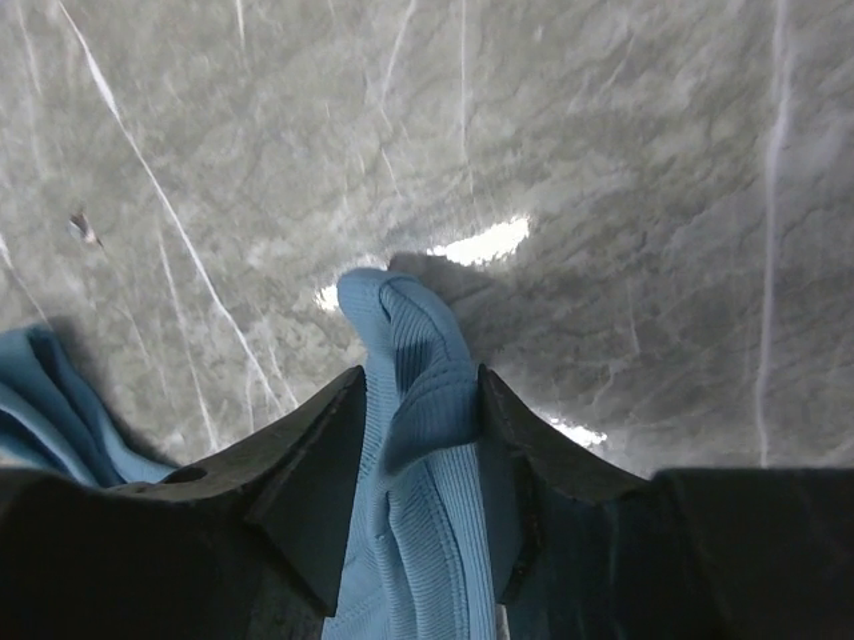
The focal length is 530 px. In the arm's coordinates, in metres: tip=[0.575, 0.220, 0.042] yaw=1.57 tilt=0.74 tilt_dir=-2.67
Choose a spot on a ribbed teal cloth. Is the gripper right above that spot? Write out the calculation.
Ribbed teal cloth: pixel (416, 580)
Going straight down, the gripper lands at: (419, 382)
Error right in the image ~ -0.005 m
Error up in the image ~ -0.073 m
Image right, in the arm's axes = (cos(yaw), sin(yaw)) = (cos(1.57), sin(1.57)) = (0.001, 1.000)
Image up, in the arm's axes = (-sin(yaw), cos(yaw)) = (-1.000, 0.001)
Move = error right * image right + error up * image up = -0.005 * (0.001, 1.000) + (-0.073) * (-1.000, 0.001) = (0.073, -0.005) m
Goal = tip + move = (0.575, 0.220) + (0.073, -0.005) = (0.648, 0.215) m
Distance to move = sqrt(0.073**2 + (-0.005)**2) = 0.073 m
Lined up (within 0.02 m)? 0.073 >= 0.02, so no
